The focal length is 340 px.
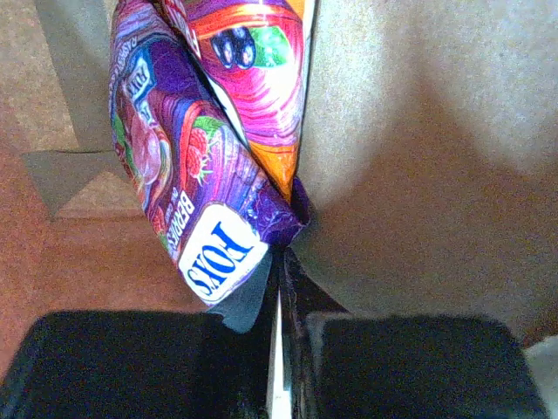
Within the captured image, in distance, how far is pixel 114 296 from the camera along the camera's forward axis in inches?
9.07

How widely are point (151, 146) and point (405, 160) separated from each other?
0.396 feet

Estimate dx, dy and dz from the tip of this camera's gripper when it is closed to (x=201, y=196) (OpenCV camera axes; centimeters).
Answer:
(-3.5, -2.6, 0.1)

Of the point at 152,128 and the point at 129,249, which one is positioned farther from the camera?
the point at 129,249

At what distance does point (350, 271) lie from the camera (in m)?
0.12

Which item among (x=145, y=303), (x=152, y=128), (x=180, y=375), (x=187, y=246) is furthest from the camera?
(x=145, y=303)

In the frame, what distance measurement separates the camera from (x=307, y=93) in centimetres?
11.2

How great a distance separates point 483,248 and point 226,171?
9.3 cm

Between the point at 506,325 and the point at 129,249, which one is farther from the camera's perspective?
the point at 129,249

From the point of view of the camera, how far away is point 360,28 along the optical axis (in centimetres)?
8.6

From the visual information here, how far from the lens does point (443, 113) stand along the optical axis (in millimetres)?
72

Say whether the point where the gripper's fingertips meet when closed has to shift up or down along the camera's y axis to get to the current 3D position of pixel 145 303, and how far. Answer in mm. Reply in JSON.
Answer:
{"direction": "down", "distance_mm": 42}

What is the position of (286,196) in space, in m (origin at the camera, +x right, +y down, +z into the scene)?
(0.002, -0.006, 0.130)

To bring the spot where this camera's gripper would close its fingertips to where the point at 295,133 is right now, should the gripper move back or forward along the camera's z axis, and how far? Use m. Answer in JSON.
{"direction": "back", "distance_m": 0.032}

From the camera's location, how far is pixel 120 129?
6.88 inches

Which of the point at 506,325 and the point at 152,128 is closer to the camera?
the point at 506,325

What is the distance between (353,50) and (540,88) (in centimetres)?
4.7

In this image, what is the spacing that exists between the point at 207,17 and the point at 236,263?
0.10m

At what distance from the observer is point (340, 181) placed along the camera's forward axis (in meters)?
0.11

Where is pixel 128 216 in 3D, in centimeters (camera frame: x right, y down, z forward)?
(-11.8, 0.2, 26.2)

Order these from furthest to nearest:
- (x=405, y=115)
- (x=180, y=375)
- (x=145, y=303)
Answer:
1. (x=145, y=303)
2. (x=405, y=115)
3. (x=180, y=375)

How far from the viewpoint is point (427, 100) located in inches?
2.94

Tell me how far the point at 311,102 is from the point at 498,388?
97 millimetres

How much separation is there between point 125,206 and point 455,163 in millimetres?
243

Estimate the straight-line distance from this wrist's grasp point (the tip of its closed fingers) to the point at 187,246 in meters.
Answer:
0.05

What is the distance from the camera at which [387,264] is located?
0.325 feet

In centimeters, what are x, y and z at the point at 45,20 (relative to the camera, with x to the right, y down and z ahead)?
(-11.1, -9.1, 15.8)
